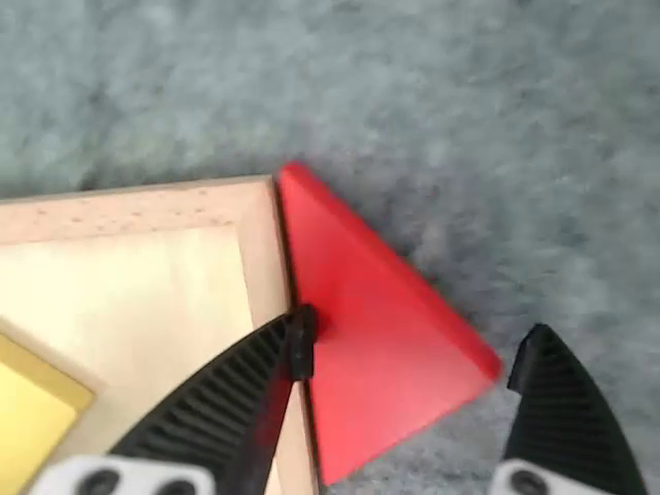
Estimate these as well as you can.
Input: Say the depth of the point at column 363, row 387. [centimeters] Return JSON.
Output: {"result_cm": 12.4}
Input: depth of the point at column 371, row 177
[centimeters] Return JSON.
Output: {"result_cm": 11.5}
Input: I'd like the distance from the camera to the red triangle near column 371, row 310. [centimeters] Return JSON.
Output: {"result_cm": 11.5}
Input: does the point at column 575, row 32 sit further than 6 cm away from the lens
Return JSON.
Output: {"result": true}
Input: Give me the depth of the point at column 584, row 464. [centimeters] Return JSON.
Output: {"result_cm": 7.7}
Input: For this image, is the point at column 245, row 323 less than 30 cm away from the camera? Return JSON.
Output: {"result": true}
